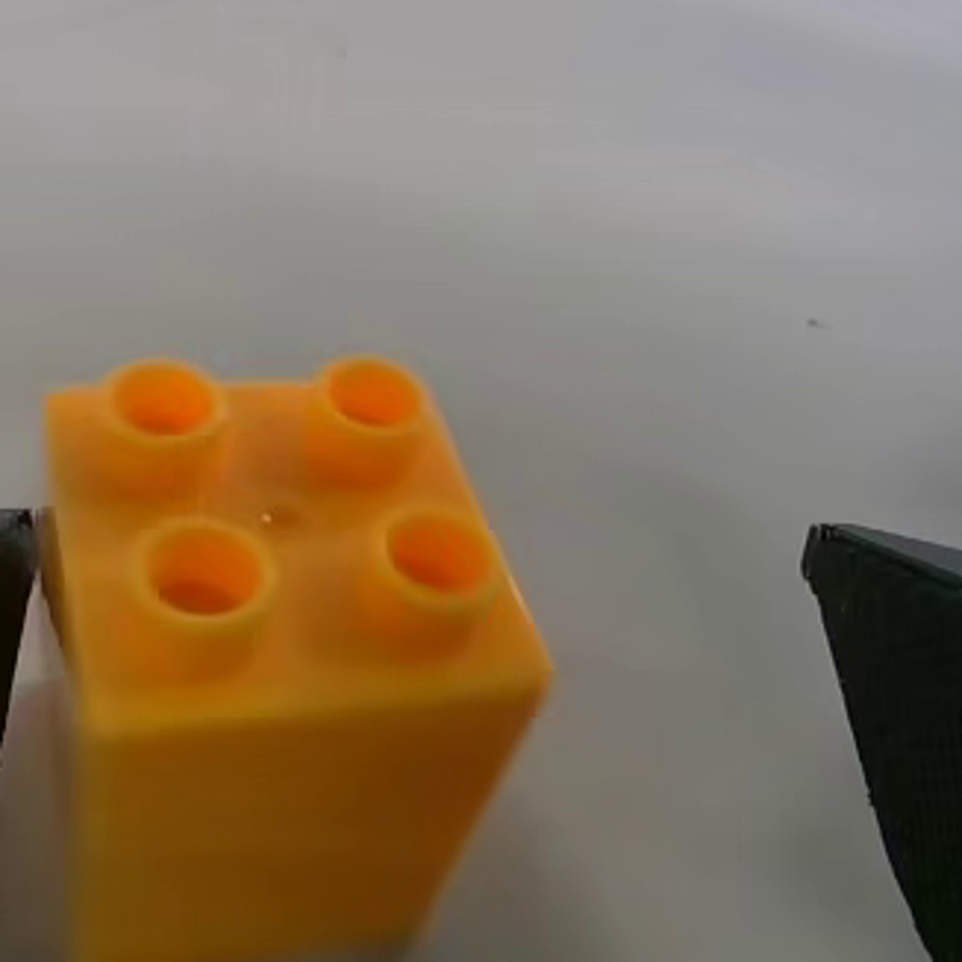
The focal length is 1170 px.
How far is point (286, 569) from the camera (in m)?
0.086
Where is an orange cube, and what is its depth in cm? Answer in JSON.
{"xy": [292, 663], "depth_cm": 8.3}
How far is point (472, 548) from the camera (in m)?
0.091
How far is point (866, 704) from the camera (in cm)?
9.2
